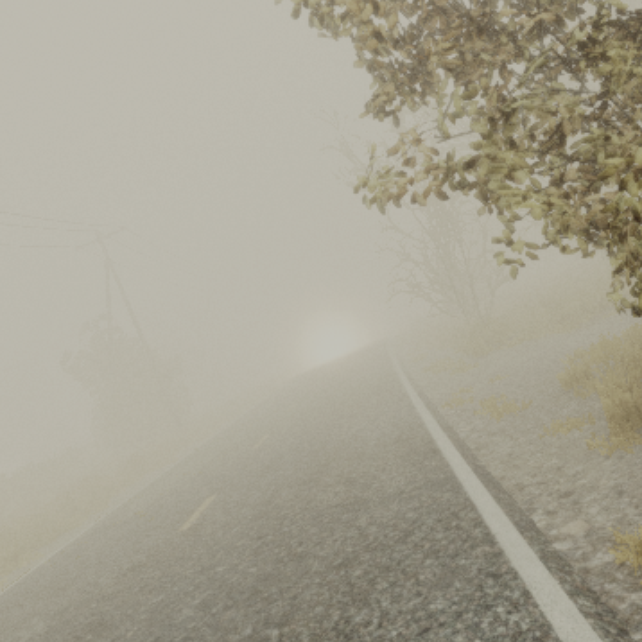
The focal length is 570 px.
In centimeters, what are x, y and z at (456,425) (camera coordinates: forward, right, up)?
(853, 201, -149)

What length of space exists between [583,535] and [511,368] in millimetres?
7562

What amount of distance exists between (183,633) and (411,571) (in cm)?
184

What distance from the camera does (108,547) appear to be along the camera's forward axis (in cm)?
937

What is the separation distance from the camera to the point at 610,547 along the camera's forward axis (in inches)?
148

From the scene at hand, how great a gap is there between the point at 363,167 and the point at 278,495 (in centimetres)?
1338

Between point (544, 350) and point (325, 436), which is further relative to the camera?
point (544, 350)

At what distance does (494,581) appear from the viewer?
3.68m

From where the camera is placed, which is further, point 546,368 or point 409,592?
point 546,368

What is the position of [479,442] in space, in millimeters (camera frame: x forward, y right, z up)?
(7222, 1992, -1459)

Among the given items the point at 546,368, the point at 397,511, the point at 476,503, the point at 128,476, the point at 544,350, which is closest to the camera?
the point at 476,503

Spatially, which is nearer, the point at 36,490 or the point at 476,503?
the point at 476,503

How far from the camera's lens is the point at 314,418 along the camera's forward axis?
46.1ft

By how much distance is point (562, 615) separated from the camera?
10.1 feet

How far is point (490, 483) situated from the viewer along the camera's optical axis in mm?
5505

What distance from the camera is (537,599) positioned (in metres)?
3.32

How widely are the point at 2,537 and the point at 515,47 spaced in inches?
577

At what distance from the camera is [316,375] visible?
31.1 m

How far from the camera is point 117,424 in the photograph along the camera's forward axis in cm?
3210

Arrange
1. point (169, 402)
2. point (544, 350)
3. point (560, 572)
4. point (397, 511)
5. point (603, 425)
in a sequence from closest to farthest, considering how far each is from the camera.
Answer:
point (560, 572), point (397, 511), point (603, 425), point (544, 350), point (169, 402)

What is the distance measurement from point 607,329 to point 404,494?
8.39 metres
